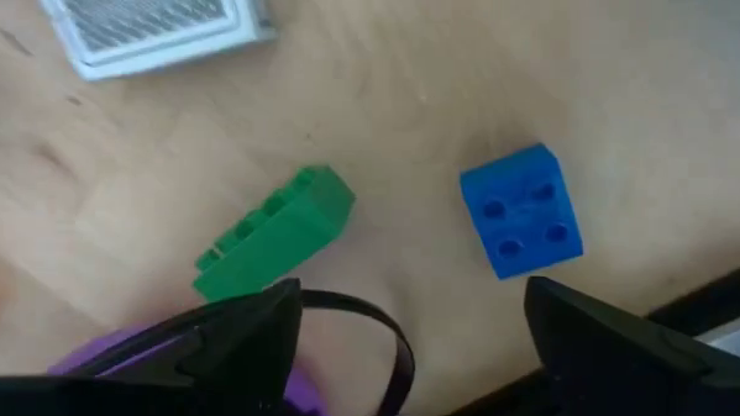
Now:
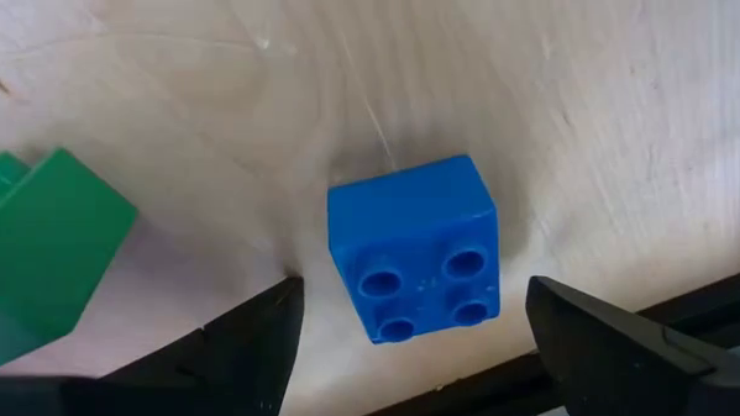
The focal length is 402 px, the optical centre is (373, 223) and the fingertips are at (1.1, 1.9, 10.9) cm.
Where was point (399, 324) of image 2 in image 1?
[510, 242]
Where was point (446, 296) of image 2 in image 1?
[537, 220]
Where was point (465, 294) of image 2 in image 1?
[549, 217]
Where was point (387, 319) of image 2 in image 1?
[501, 238]
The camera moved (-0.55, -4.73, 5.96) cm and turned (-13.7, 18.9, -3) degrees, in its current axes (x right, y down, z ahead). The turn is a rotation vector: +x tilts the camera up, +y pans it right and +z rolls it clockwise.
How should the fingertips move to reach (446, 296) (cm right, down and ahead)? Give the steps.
In image 1: (537, 220)
Lens distortion: small
With the camera's turn undone = (537, 220) rotated by (13.7, -18.9, 3) degrees = (400, 130)
Disparity in y = 130 - 296 = -166 px
Pixels from centre = 130 - 223 = -93 px
Depth = (focal length * move down - pixels from centre * move ahead) / disparity = (402 * (-4.73) - (-93) * 5.96) / (-166) = (-1901.46 - (-554.28)) / (-166) = -1347.18 / (-166) = 8.1 cm
Right of the camera = (x - centre x) * depth / focal length = (446 - 373) * 8.1 / 402 = 1.5 cm
Down from the camera = (y - centre y) * depth / focal length = (296 - 223) * 8.1 / 402 = 1.5 cm
Offset = (right, down, depth) - fingertips = (1.5, 1.5, 8.1) - (1.1, 1.9, 10.9) = (0.4, -0.4, -2.8) cm
Between the fingers? maybe
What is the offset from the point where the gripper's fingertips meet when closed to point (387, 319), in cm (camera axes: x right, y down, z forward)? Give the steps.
In image 1: (501, 238)
Lens distortion: small
With the camera's turn undone = (501, 238) rotated by (13.7, -18.9, 3) degrees = (366, 145)
Disparity in y = 145 - 319 = -174 px
Pixels from centre = 145 - 223 = -78 px
Depth = (focal length * move down - pixels from centre * move ahead) / disparity = (402 * (-4.73) - (-78) * 5.96) / (-174) = (-1901.46 - (-464.88)) / (-174) = -1436.58 / (-174) = 8.3 cm
Right of the camera = (x - centre x) * depth / focal length = (387 - 373) * 8.3 / 402 = 0.3 cm
Down from the camera = (y - centre y) * depth / focal length = (319 - 223) * 8.3 / 402 = 2.0 cm
Offset = (right, down, depth) - fingertips = (0.3, 2.0, 8.3) - (1.1, 1.9, 10.9) = (-0.8, 0.1, -2.6) cm
Between the fingers? maybe
